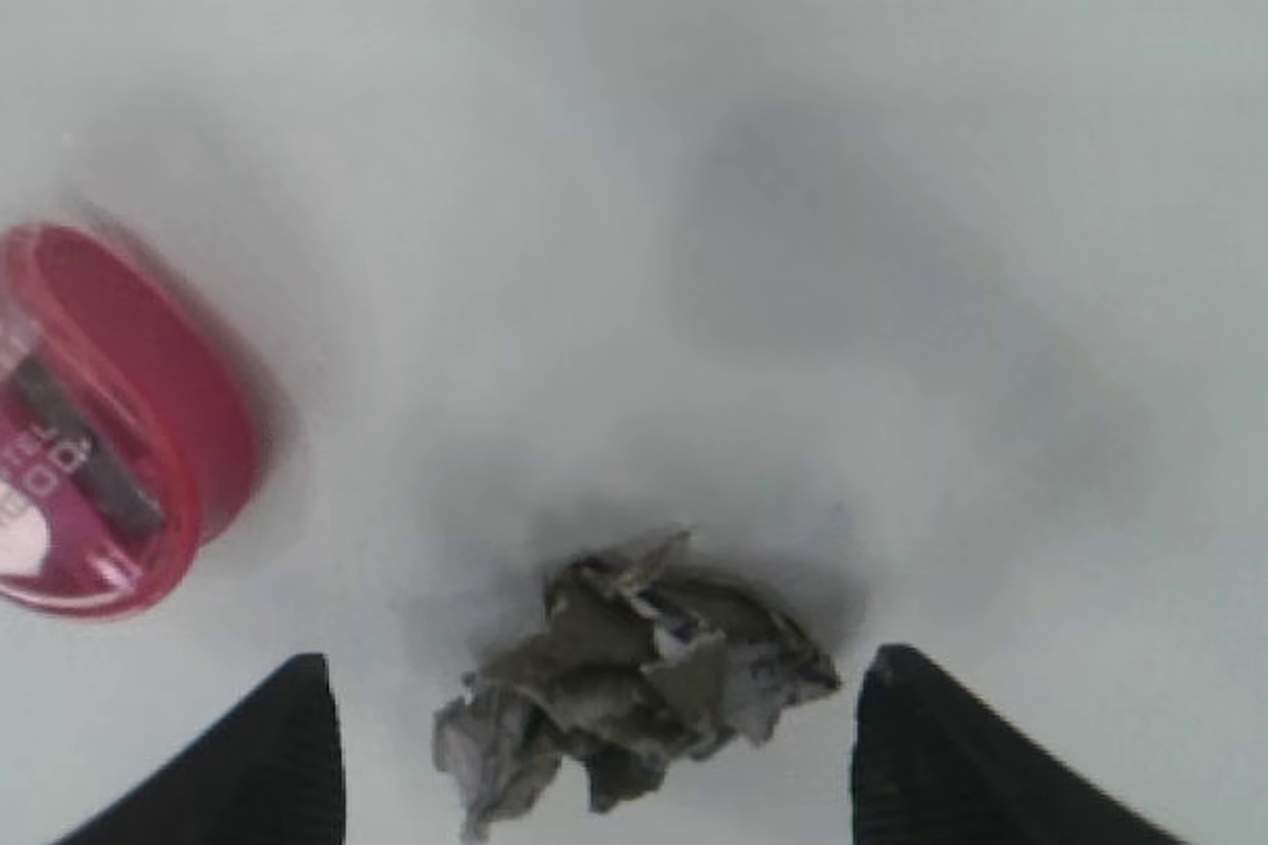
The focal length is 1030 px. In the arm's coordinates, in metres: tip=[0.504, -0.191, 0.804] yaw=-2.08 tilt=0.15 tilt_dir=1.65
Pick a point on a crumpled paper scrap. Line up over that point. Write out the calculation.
Crumpled paper scrap: at (634, 663)
Spot straight below the gripper: (592, 680)
Offset right in the picture ~ 0.005 m
Offset up in the picture ~ 0.002 m
Picture right, in the arm's axes = (cos(yaw), sin(yaw)) = (cos(-2.08), sin(-2.08)) = (-0.487, -0.873)
Picture up, in the arm's axes = (-sin(yaw), cos(yaw)) = (0.873, -0.487)
Move = offset right * picture right + offset up * picture up = 0.005 * (-0.487, -0.873) + 0.002 * (0.873, -0.487) = (-0.001, -0.005) m
Target = tip + move = (0.504, -0.191) + (-0.001, -0.005) = (0.503, -0.196) m
Length of the move = sqrt((-0.001)**2 + (-0.005)**2) = 0.005 m
Lined up before the move (within 0.02 m)? 0.005 < 0.02, so yes
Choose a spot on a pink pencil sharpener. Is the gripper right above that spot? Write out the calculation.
Pink pencil sharpener: at (76, 432)
Spot straight below the gripper: (592, 680)
Offset right in the picture ~ -0.056 m
Offset up in the picture ~ 0.029 m
Picture right, in the arm's axes = (cos(yaw), sin(yaw)) = (cos(-2.08), sin(-2.08)) = (-0.487, -0.873)
Picture up, in the arm's axes = (-sin(yaw), cos(yaw)) = (0.873, -0.487)
Move = offset right * picture right + offset up * picture up = -0.056 * (-0.487, -0.873) + 0.029 * (0.873, -0.487) = (0.053, 0.035) m
Target = tip + move = (0.504, -0.191) + (0.053, 0.035) = (0.557, -0.156) m
Length of the move = sqrt(0.053**2 + 0.035**2) = 0.064 m
Lined up (within 0.02 m)? 0.064 >= 0.02, so no
